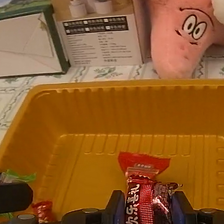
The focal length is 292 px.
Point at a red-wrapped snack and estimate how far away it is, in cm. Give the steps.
Pixel: (144, 165)
Opposite edges: (118, 163), (166, 169)
Span in pixels = √((166 - 118)² + (169 - 163)²) = 48 px
Actual span ≈ 4.7 cm
Distance from the camera = focal length × actual span / span in pixels = 292 × 4.7 / 48 = 28.6 cm
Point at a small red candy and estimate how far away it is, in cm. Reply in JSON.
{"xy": [42, 208], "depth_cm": 28.4}
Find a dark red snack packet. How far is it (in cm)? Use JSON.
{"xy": [147, 219], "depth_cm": 13.1}
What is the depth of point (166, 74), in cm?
39.3
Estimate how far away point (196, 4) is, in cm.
40.0
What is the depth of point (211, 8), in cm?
40.2
